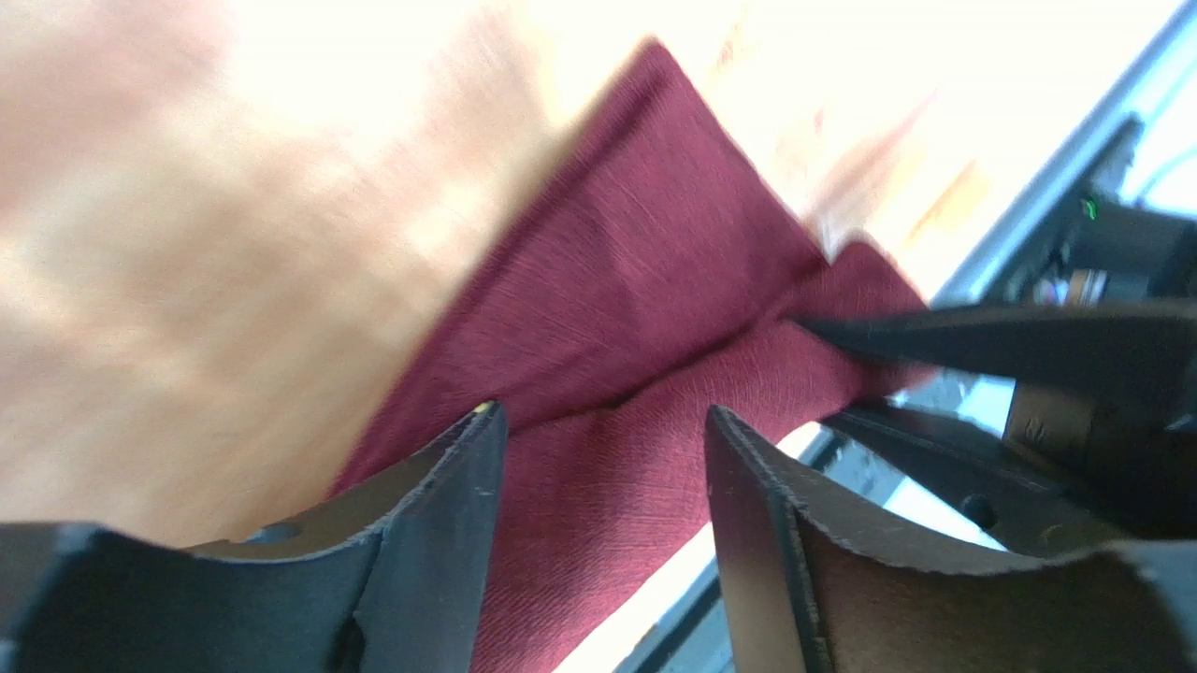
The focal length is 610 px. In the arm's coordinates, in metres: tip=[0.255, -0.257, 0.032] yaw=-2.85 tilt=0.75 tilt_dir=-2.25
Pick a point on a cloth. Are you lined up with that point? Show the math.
Cloth: pixel (612, 328)
Spot straight below the gripper: (549, 377)
Gap right in the picture ~ 0.022 m
Gap up in the picture ~ 0.008 m
Picture right, in the arm's axes = (cos(yaw), sin(yaw)) = (cos(-2.85), sin(-2.85)) = (-0.958, -0.287)
Picture up, in the arm's axes = (-sin(yaw), cos(yaw)) = (0.287, -0.958)
Move = gap right * picture right + gap up * picture up = 0.022 * (-0.958, -0.287) + 0.008 * (0.287, -0.958) = (-0.019, -0.014) m
Target = tip + move = (0.255, -0.257) + (-0.019, -0.014) = (0.236, -0.271) m
Length of the move = sqrt((-0.019)**2 + (-0.014)**2) = 0.024 m
Lined up (within 0.02 m)? 0.024 >= 0.02, so no
